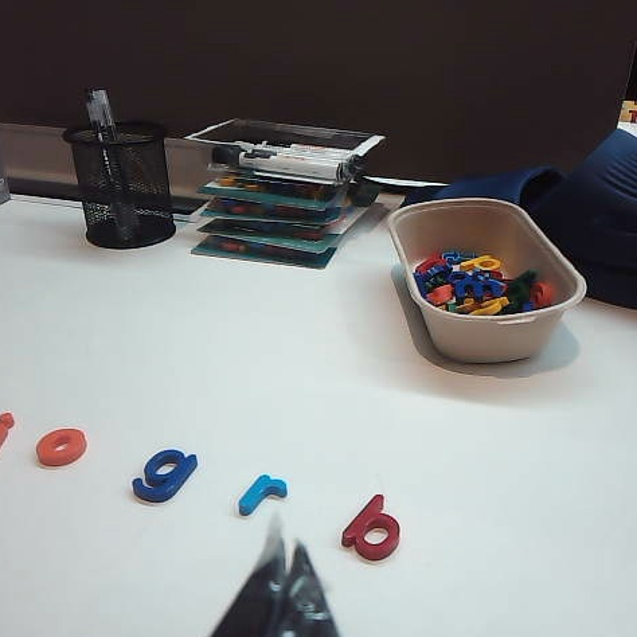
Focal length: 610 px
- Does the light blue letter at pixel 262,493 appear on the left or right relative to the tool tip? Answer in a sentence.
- The lateral correction needed for the light blue letter at pixel 262,493 is to the left.
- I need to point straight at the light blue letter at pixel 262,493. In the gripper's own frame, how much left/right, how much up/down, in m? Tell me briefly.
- Shift 0.035 m to the left and 0.153 m down.
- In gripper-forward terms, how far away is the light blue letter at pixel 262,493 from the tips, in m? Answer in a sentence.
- The fingertips would come level with the light blue letter at pixel 262,493 after a forward move of 0.153 m.
